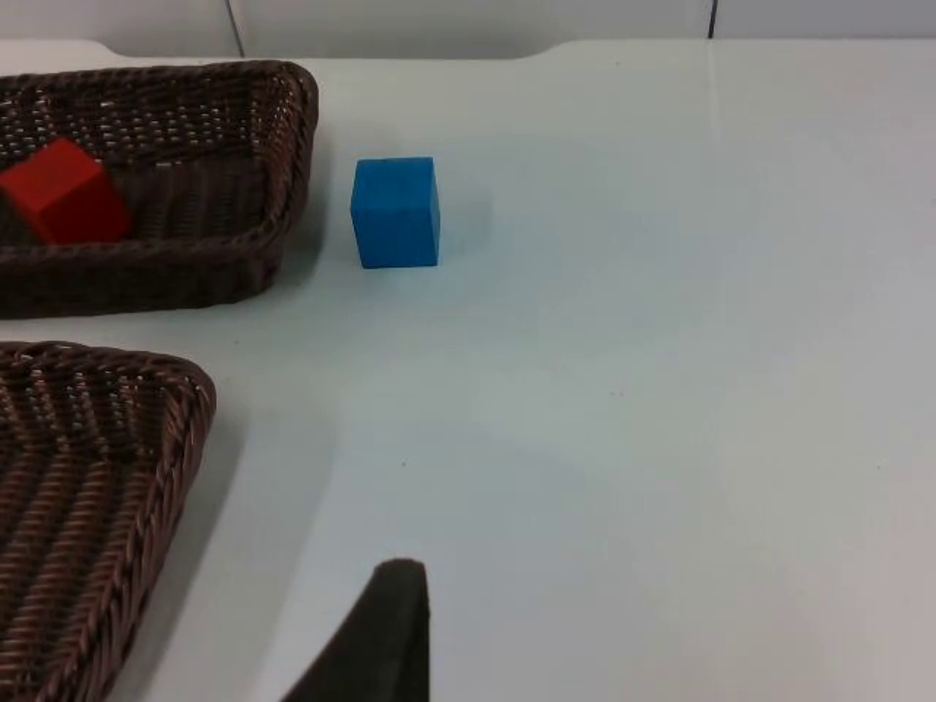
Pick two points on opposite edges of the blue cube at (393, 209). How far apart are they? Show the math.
Actual span ~ 6.8 cm
Opposite edges: (392, 157), (396, 267)
Apparent span = sqrt((396 - 392)**2 + (267 - 157)**2) = 110 px
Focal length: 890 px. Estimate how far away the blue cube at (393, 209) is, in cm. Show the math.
Distance from the camera = focal length * actual span / apparent span = 890 * 6.8 / 110 = 55.0 cm
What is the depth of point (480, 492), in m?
0.458
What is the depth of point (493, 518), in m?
0.447
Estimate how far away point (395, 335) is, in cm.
53.4
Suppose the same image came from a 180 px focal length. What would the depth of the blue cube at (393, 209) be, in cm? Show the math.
Distance from the camera = focal length * actual span / apparent span = 180 * 6.8 / 110 = 11.1 cm
